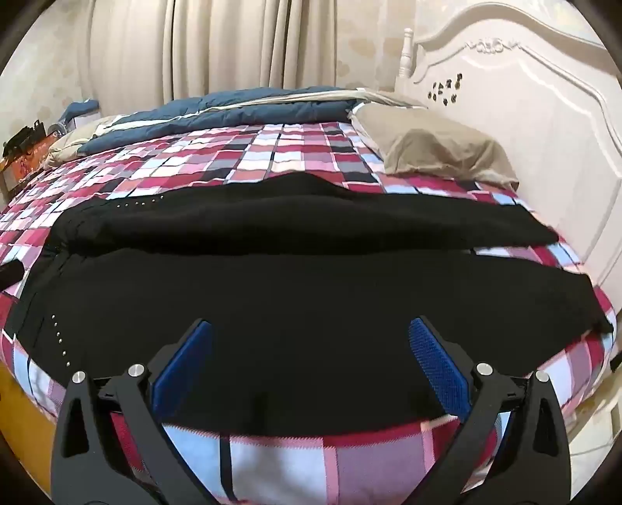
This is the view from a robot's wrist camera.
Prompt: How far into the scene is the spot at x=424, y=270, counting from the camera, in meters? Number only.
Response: 0.22

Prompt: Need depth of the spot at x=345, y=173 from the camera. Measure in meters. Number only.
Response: 0.42

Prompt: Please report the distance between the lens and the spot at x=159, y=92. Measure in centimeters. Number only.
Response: 113

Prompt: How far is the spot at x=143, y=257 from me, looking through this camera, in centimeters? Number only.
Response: 21

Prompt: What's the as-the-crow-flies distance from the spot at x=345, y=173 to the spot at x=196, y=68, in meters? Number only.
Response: 1.52

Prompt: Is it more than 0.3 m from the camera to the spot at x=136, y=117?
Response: Yes

